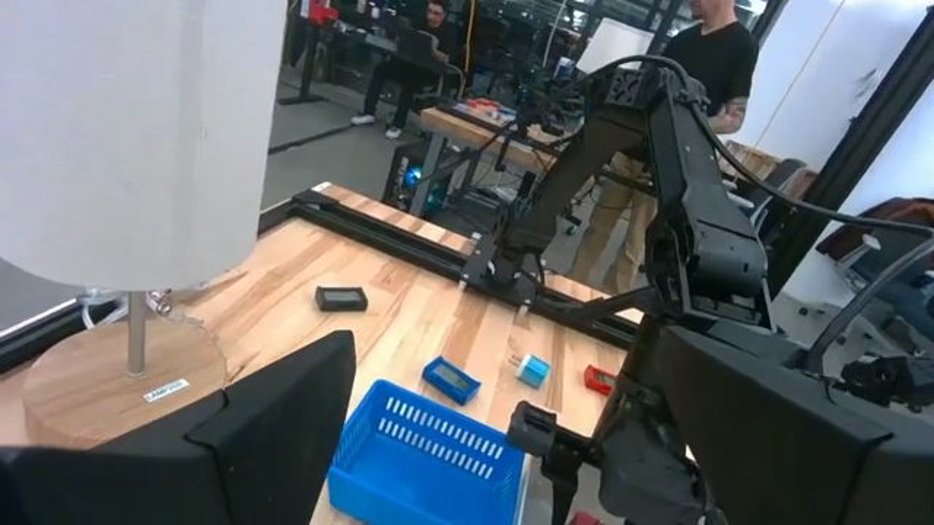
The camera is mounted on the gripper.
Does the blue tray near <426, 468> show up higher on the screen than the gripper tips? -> no
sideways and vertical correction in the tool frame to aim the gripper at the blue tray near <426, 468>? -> left by 5.3 centimetres and down by 27.7 centimetres
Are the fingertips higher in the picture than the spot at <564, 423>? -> yes
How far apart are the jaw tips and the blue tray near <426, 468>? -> 38.3 centimetres
